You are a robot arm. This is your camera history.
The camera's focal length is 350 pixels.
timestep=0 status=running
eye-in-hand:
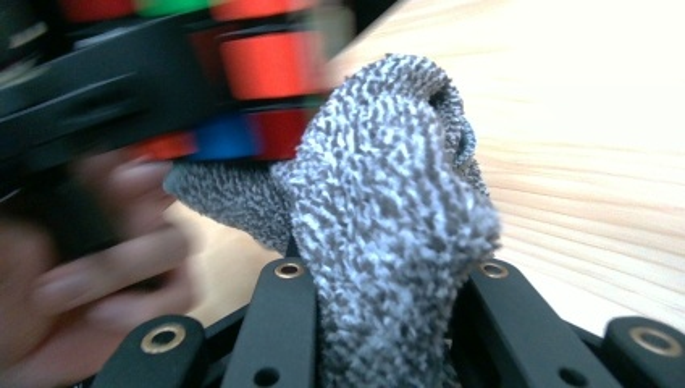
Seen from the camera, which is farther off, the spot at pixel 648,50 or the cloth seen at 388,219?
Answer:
The spot at pixel 648,50.
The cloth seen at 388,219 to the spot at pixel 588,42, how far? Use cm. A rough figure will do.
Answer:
Around 27 cm.
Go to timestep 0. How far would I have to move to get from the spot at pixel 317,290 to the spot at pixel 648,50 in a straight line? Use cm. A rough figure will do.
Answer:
Around 26 cm.
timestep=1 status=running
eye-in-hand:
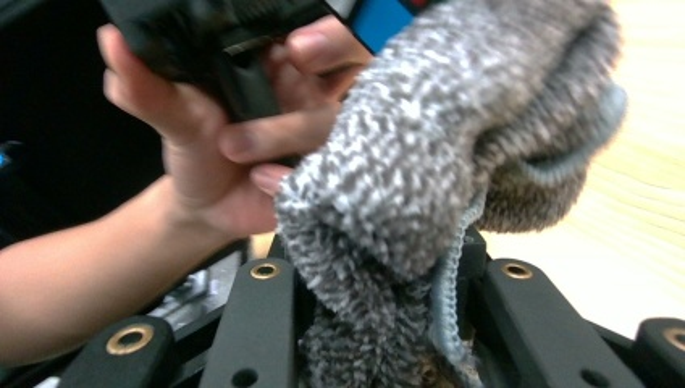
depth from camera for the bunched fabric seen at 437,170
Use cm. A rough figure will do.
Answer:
Around 6 cm.
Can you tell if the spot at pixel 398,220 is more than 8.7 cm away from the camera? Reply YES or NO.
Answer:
NO.
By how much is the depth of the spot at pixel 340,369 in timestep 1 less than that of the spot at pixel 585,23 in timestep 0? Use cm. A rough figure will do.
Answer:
20 cm.
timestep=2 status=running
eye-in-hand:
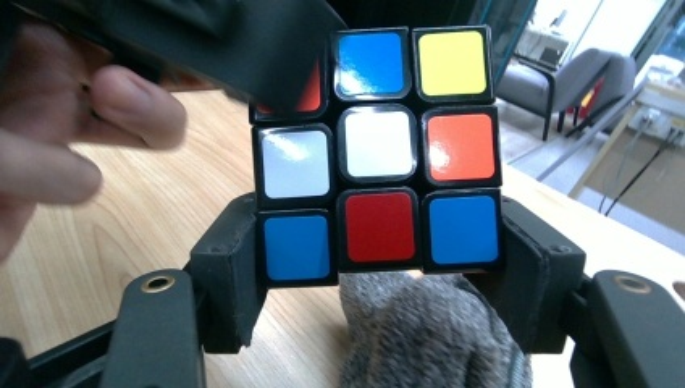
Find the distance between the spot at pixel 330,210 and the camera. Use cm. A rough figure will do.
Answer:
Around 8 cm.
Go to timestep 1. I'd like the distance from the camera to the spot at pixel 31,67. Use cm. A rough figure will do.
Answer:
Around 84 cm.
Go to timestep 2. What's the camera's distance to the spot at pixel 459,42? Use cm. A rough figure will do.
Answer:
Around 8 cm.
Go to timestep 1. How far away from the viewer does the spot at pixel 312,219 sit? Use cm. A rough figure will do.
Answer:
Around 7 cm.
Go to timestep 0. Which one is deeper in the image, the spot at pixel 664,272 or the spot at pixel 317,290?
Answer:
The spot at pixel 664,272.
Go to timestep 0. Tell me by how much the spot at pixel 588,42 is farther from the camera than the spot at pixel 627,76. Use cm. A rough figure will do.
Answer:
Around 4 cm.
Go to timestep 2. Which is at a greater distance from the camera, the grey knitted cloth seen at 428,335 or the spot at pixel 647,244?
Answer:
The spot at pixel 647,244.
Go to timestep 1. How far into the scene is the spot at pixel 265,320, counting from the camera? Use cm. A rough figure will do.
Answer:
Around 6 cm.
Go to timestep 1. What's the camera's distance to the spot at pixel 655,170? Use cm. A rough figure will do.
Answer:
Around 20 cm.
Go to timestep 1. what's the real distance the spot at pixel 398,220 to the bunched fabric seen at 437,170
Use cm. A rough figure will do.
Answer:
Around 1 cm.
